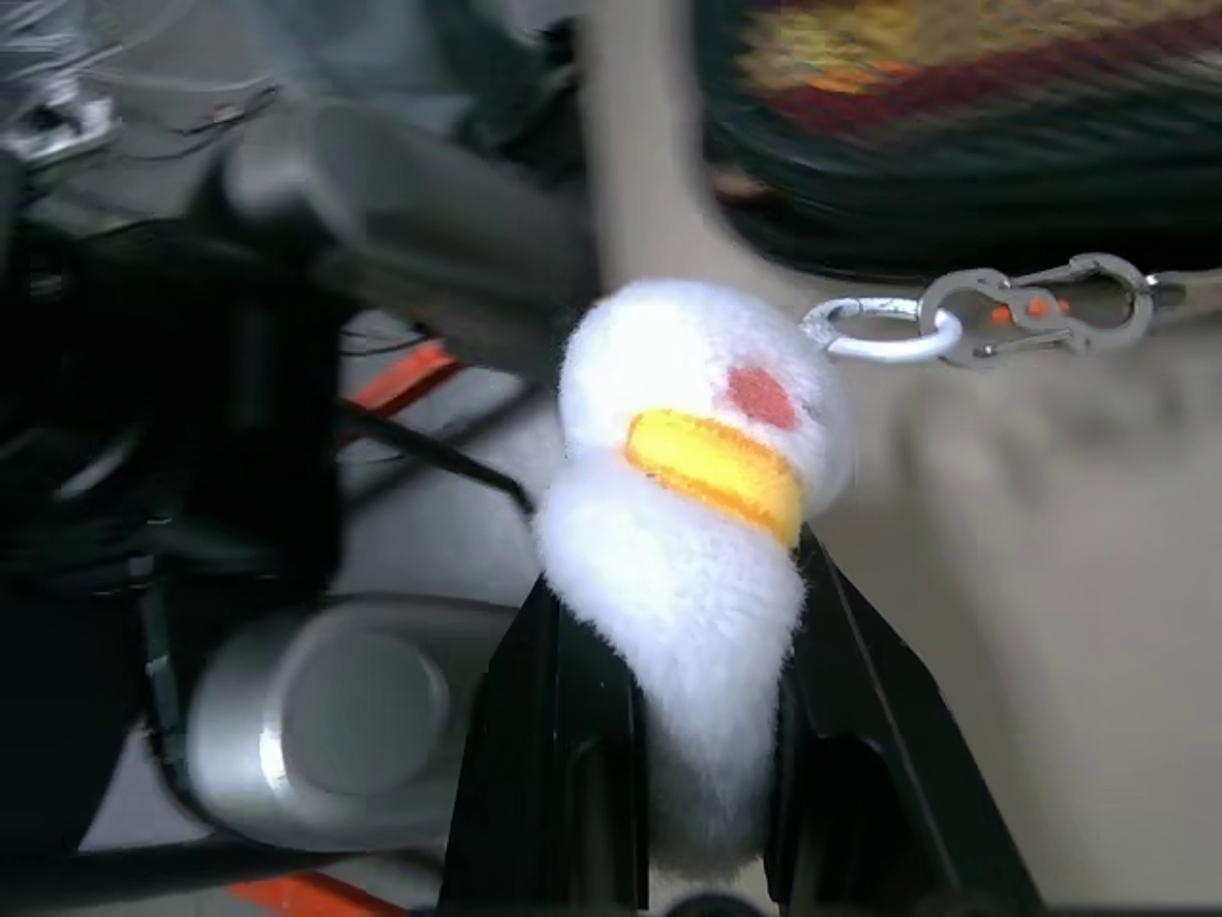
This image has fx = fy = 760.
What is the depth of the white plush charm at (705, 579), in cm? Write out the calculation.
Physical span ≈ 2.4 cm
Opposite edges: (540, 547), (802, 599)
Span in the image = √((802 − 540)² + (599 − 547)²) = 267 px
Depth = focal length × physical span ÷ span in the image = 760 × 2.4 ÷ 267 = 6.8 cm
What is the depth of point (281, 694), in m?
0.254
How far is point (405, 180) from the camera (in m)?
0.342
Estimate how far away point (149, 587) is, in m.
0.258
